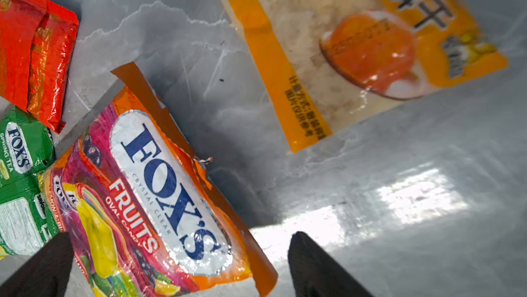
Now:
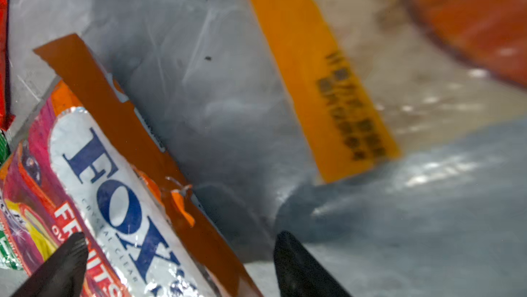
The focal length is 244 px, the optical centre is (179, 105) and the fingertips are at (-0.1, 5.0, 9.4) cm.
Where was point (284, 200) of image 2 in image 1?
[272, 176]
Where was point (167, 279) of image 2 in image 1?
[192, 229]
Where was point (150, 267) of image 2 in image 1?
[180, 221]
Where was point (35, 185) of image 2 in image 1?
[95, 167]
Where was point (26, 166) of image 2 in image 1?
[88, 154]
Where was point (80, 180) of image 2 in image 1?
[132, 160]
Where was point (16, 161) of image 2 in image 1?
[76, 151]
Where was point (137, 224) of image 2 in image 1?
[172, 190]
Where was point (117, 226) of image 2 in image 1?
[157, 192]
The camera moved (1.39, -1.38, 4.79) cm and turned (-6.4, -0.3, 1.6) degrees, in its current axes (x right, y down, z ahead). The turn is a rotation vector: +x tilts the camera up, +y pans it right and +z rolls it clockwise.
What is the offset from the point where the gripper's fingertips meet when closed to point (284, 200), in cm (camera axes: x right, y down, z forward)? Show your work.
Match in image 1: (272, 176)
Lens distortion: small
Corrected for the turn = (272, 176) rotated by (6.4, 0.3, -1.6) degrees = (273, 145)
Disparity in y = 145 - 200 = -55 px
Pixels from centre = 145 - 105 = 40 px
Depth = (focal length × move down - pixels from centre × move ahead) / disparity = (244 × (-1.38) - 40 × 4.79) / (-55) = (-336.72 - 191.6) / (-55) = -528.32 / (-55) = 9.6 cm
Right of the camera ≈ 4.2 cm
Down from the camera ≈ 3.5 cm
Offset = (right, down, depth) - fingertips = (4.2, 3.5, 9.6) - (-0.1, 5.0, 9.4) = (4.3, -1.5, 0.2) cm
If I closed now, would that point be between the fingertips? maybe
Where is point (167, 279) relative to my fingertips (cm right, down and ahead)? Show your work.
Match in image 1: (192, 229)
Lens distortion: small
Corrected for the turn = (192, 229) rotated by (6.4, 0.3, -1.6) degrees = (196, 196)
Disparity in y = 196 - 279 = -83 px
Pixels from centre = 196 - 105 = 91 px
Depth = (focal length × move down - pixels from centre × move ahead) / disparity = (244 × (-1.38) - 91 × 4.79) / (-83) = (-336.72 - 435.89) / (-83) = -772.61 / (-83) = 9.3 cm
Right of the camera ≈ -0.5 cm
Down from the camera ≈ 6.2 cm
Offset = (right, down, depth) - fingertips = (-0.5, 6.2, 9.3) - (-0.1, 5.0, 9.4) = (-0.4, 1.2, -0.1) cm
If I closed now, would that point be between the fingertips? yes
